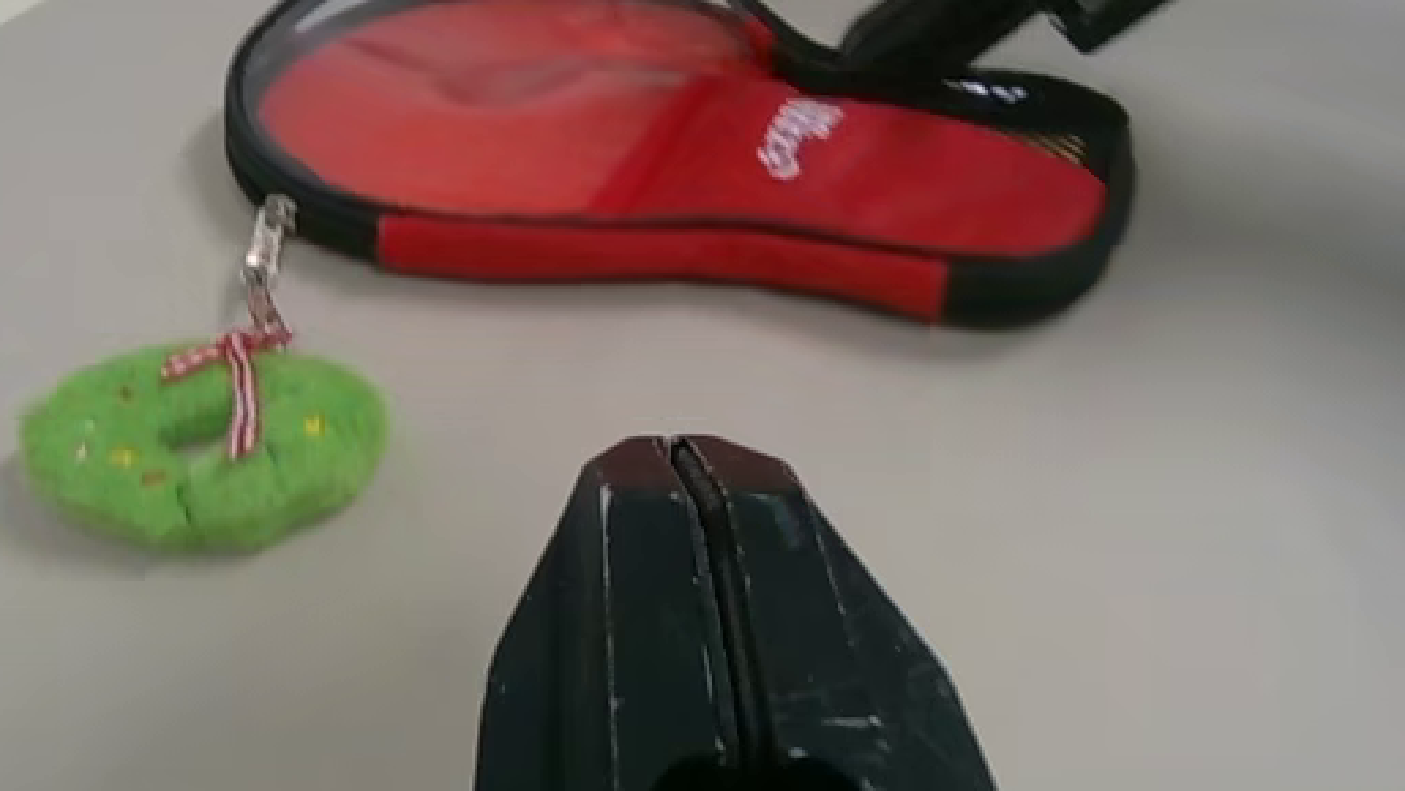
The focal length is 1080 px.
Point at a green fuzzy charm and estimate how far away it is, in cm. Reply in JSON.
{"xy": [200, 445], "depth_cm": 23.1}
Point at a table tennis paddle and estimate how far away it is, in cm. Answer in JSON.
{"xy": [500, 94], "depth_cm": 33.0}
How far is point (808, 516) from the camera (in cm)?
7.6
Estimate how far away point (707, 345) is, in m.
0.243
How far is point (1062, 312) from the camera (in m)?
0.241
